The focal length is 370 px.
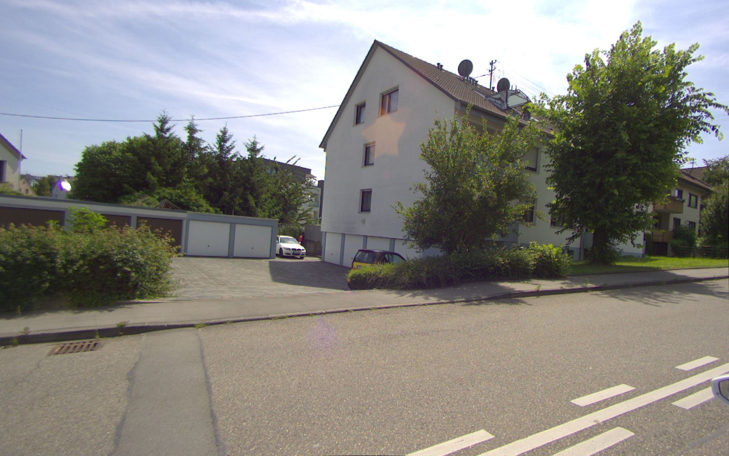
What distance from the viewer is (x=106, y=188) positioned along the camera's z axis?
24743 millimetres

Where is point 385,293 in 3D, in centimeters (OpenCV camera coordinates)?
(37, 126, 782)

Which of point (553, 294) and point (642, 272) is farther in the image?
point (642, 272)

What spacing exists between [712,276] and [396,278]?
12213mm

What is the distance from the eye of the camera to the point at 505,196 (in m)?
10.5

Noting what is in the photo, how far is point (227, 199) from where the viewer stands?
97.2 feet

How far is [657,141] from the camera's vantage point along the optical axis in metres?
14.3

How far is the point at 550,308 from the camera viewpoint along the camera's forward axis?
7105 millimetres

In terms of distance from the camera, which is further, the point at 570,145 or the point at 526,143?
the point at 570,145

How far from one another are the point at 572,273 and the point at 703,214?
28.9 metres

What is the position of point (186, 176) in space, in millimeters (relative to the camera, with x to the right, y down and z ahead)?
(-13131, -3784, 27139)

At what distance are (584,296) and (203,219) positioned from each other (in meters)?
20.3

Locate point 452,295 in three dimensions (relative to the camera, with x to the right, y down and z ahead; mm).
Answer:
(1814, 1326, 7959)

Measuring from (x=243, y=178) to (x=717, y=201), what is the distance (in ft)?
124

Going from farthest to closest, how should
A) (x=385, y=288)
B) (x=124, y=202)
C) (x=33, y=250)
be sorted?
(x=124, y=202) > (x=385, y=288) > (x=33, y=250)

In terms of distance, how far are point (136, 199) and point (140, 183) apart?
3758 millimetres

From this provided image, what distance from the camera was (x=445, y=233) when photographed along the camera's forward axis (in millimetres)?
11511

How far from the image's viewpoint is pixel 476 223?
412 inches

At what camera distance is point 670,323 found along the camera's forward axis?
245 inches

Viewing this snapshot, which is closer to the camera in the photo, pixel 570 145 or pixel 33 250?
pixel 33 250

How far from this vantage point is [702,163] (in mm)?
51788

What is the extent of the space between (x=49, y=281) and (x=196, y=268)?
9662mm

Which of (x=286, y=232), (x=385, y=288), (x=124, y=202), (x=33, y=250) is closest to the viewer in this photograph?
(x=33, y=250)
